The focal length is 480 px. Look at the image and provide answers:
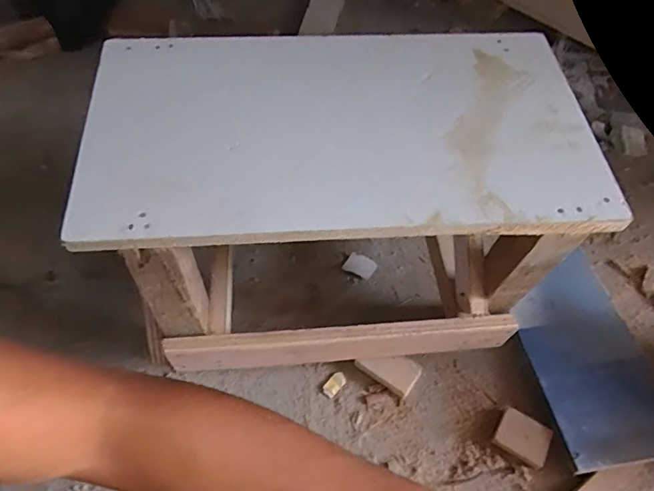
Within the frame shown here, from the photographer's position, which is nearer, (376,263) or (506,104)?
(506,104)

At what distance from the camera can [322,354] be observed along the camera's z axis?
510 millimetres

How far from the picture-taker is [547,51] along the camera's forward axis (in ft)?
1.56

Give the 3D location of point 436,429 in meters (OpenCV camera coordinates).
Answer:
(0.122, 0.206, 0.539)

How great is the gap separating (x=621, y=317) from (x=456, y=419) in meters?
0.26

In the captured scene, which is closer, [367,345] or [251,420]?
[251,420]

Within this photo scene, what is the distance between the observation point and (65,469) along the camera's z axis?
24.1 centimetres

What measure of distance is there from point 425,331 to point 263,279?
0.765 ft

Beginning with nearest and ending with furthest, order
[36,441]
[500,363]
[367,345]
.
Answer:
1. [36,441]
2. [367,345]
3. [500,363]

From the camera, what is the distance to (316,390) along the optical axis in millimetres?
556

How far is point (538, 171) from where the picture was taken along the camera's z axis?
15.31 inches

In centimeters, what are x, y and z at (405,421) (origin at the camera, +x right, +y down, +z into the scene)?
(8.8, 19.8, 54.1)

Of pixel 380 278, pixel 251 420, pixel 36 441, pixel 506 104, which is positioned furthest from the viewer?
pixel 380 278

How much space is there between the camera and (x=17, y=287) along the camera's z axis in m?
0.60

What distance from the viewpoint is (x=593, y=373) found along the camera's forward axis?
552mm

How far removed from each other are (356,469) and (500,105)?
32.7 cm

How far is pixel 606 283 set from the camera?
2.117 ft

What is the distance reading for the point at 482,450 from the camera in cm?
52.4

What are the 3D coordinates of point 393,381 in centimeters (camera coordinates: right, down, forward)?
(7.6, 15.6, 55.3)

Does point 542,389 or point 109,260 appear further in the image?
point 109,260

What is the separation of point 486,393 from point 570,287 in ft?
0.60

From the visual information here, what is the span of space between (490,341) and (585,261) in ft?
0.72

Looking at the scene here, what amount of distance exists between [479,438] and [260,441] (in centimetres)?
34.7
